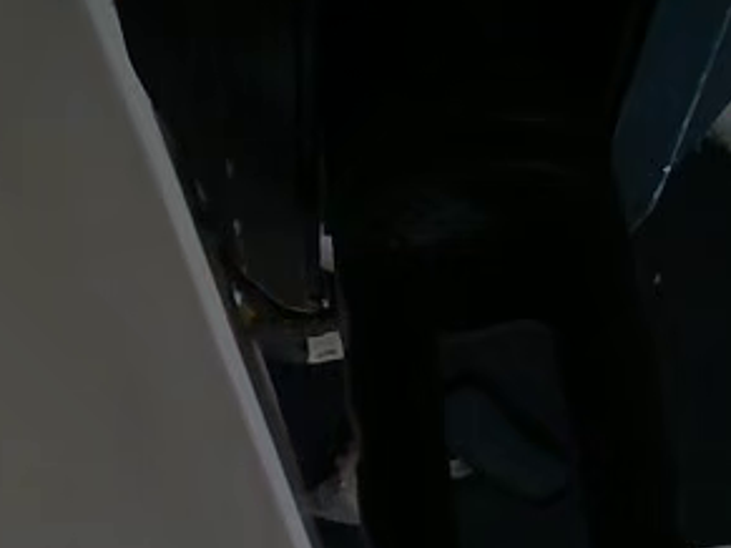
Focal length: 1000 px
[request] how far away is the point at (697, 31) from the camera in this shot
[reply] 7.2 cm
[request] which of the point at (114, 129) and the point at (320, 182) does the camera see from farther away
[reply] the point at (114, 129)
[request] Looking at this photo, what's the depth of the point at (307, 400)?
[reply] 90.6 cm
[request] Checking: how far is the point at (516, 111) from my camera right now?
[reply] 7.1 cm
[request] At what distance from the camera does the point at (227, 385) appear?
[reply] 76.6 cm
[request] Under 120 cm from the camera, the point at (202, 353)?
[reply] yep
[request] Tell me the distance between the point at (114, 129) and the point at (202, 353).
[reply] 16.7 cm
